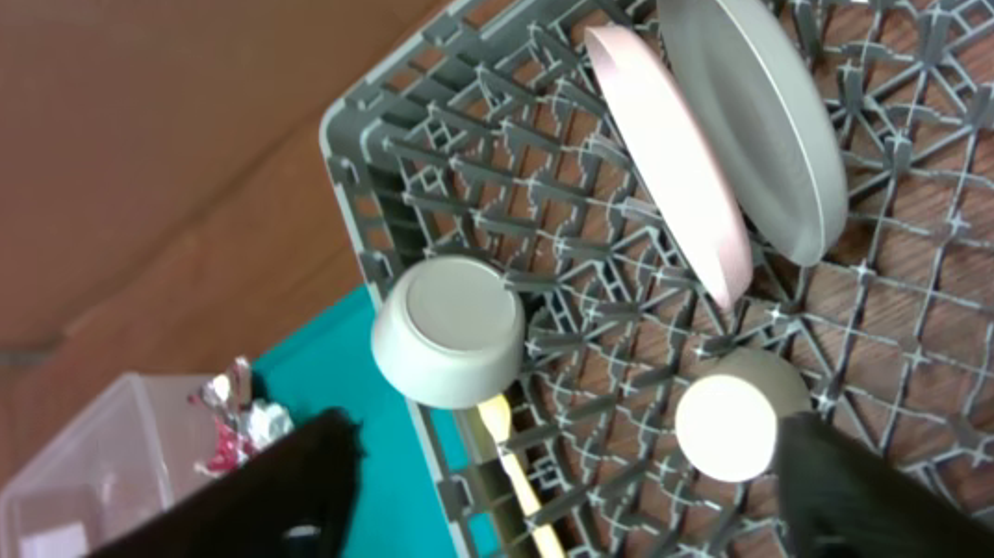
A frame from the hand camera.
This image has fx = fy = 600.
Measured at the fingertips, my distance to the grey rack @ column 968, row 329 is 37 cm.
